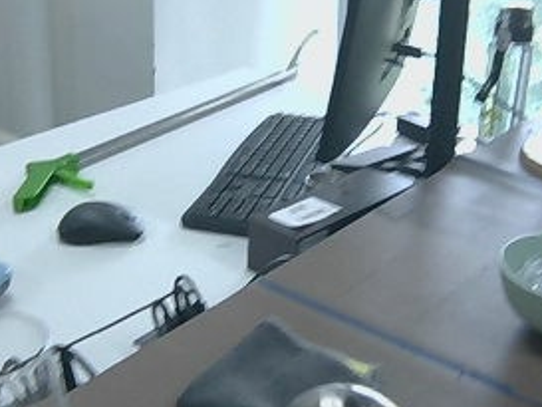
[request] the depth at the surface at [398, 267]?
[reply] 781 millimetres.
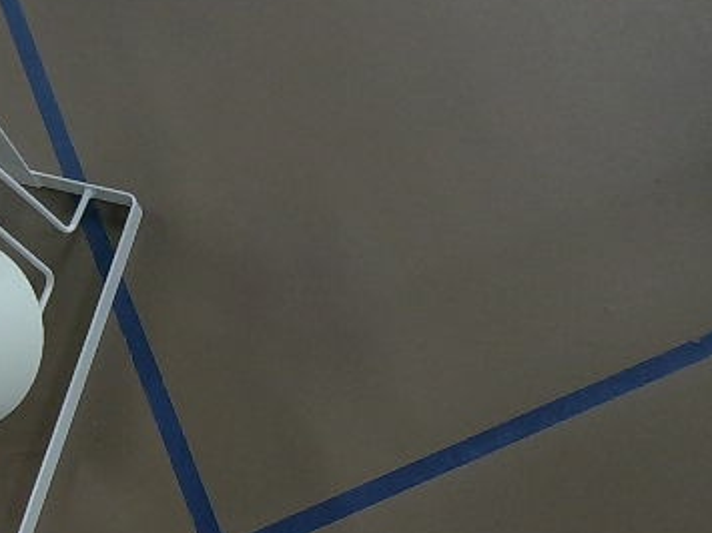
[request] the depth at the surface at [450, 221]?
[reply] 455 millimetres.
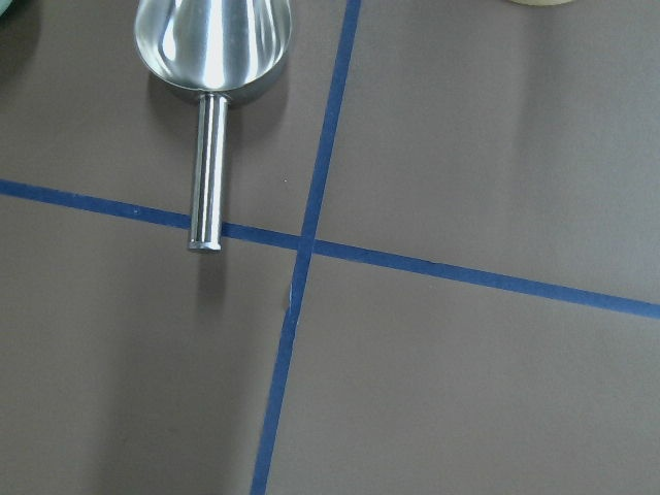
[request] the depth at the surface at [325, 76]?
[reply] 337 millimetres.
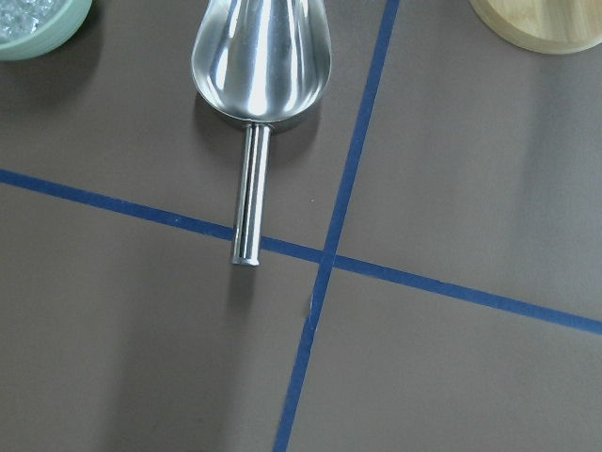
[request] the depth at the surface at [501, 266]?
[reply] 336 millimetres.
